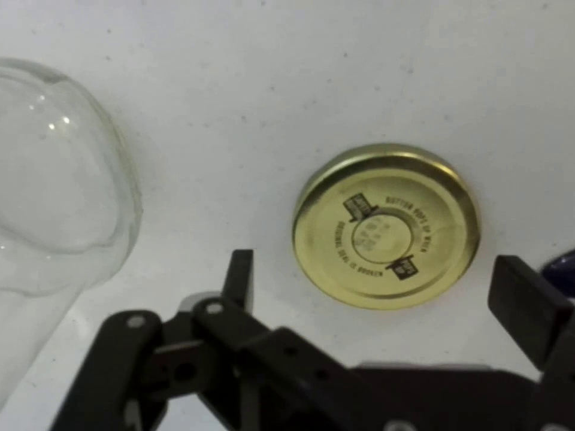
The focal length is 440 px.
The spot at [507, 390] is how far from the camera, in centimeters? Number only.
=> 8.8
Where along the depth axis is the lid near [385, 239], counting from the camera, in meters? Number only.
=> 0.157
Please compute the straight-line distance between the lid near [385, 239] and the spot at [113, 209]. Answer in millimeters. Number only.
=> 105
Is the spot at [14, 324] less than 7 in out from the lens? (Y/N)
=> N.
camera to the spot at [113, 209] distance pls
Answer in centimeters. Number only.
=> 17.3
